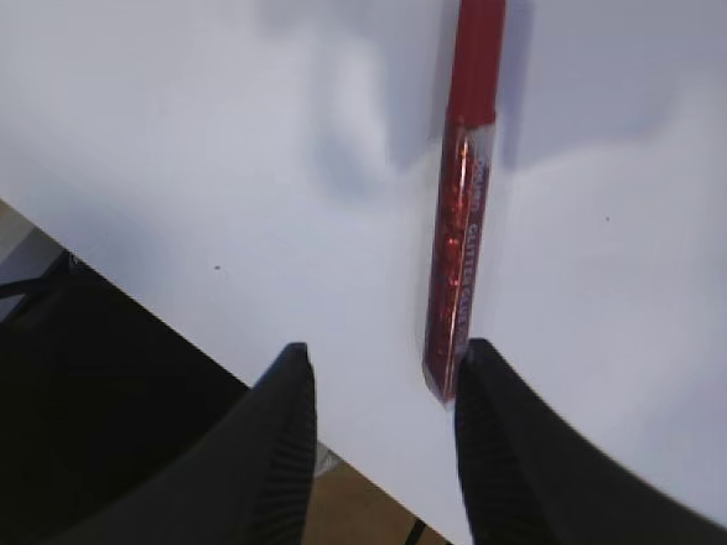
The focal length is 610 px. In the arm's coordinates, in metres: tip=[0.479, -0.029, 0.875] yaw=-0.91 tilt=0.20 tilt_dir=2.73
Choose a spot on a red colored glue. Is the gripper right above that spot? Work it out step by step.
Red colored glue: pixel (460, 203)
Where the gripper would land: (422, 181)
Error right in the picture ≈ 0.013 m
Error up in the picture ≈ 0.000 m
Picture right, in the arm's axes = (cos(yaw), sin(yaw)) = (cos(-0.91), sin(-0.91)) = (0.614, -0.790)
Picture up, in the arm's axes = (-sin(yaw), cos(yaw)) = (0.790, 0.614)
Move = error right * picture right + error up * picture up = 0.013 * (0.614, -0.790) + 0.000 * (0.790, 0.614) = (0.008, -0.010) m
Goal = tip + move = (0.479, -0.029) + (0.008, -0.010) = (0.487, -0.039) m
Distance to move = sqrt(0.008^2 + (-0.010)^2) = 0.013 m
Lined up (within 0.02 m)? 0.013 < 0.02, so yes
